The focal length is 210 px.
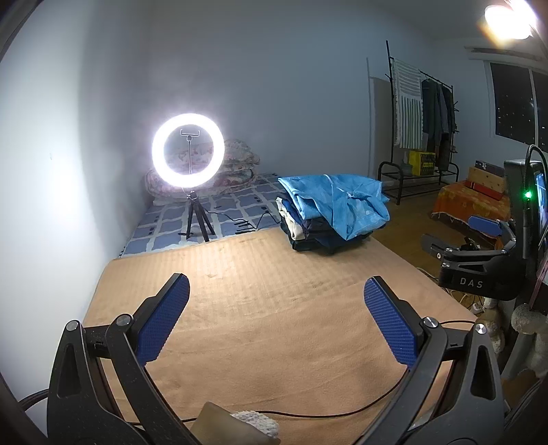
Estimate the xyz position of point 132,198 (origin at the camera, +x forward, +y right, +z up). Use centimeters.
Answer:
(97.9, -78.3, 10.4)

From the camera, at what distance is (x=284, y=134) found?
1.815 meters

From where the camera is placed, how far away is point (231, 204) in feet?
3.852

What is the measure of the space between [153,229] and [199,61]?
1.353 meters

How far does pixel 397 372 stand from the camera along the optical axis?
0.271 metres

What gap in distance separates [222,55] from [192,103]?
19.03 inches

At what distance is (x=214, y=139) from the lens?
2.328ft

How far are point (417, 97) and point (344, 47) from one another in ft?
3.170

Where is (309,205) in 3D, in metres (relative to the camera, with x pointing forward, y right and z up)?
(0.644, 0.107, 0.038)

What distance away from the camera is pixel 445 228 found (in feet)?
4.608

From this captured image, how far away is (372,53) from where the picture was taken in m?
1.702

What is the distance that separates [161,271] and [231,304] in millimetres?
281

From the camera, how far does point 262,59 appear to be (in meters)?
1.448

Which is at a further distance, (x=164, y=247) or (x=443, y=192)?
(x=443, y=192)

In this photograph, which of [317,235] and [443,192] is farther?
[443,192]

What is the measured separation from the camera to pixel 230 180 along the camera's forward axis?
4.433 ft

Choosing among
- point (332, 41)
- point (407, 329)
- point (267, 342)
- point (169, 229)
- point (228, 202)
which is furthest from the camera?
point (332, 41)
